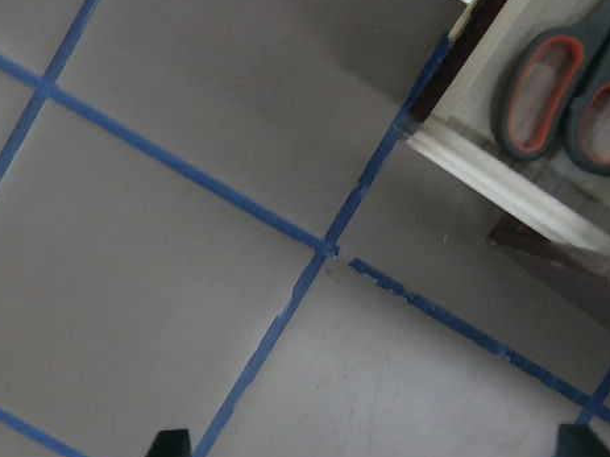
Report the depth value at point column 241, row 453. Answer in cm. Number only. 48.1
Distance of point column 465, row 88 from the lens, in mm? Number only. 345
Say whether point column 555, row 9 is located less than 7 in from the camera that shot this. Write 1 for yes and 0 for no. 0
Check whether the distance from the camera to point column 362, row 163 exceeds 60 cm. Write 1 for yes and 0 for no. 0
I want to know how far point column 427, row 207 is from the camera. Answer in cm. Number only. 46.0
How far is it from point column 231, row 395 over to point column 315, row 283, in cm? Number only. 11.0
